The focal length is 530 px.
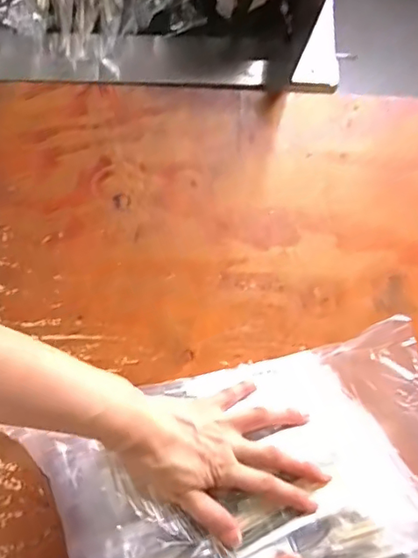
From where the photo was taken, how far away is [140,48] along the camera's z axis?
749 millimetres

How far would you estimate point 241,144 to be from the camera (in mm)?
672

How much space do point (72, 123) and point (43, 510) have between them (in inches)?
17.35

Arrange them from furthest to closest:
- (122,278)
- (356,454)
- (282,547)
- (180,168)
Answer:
1. (180,168)
2. (122,278)
3. (356,454)
4. (282,547)

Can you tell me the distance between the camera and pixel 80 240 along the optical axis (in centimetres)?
60.2

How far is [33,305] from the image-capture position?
569 mm

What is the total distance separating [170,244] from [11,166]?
20.4 centimetres

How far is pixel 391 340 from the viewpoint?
484mm

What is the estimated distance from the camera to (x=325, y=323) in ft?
2.015

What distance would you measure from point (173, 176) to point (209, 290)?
145 mm

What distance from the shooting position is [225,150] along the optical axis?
669mm

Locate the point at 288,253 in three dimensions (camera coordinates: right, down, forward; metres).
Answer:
(0.084, -0.022, 0.626)

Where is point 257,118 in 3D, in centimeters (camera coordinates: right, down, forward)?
(5.0, -18.0, 68.8)

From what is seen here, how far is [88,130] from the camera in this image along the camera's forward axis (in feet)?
2.129

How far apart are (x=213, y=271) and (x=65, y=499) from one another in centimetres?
29.7

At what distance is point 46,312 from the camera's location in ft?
1.865

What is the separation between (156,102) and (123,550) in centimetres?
50.7

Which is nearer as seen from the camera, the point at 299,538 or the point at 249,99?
the point at 299,538

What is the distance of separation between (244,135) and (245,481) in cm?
41.8

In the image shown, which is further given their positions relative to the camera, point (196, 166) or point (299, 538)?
point (196, 166)

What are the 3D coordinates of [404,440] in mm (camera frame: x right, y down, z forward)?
(161, 138, 458)

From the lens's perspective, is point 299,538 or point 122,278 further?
point 122,278

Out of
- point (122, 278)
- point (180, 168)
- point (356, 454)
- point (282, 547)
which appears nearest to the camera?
point (282, 547)
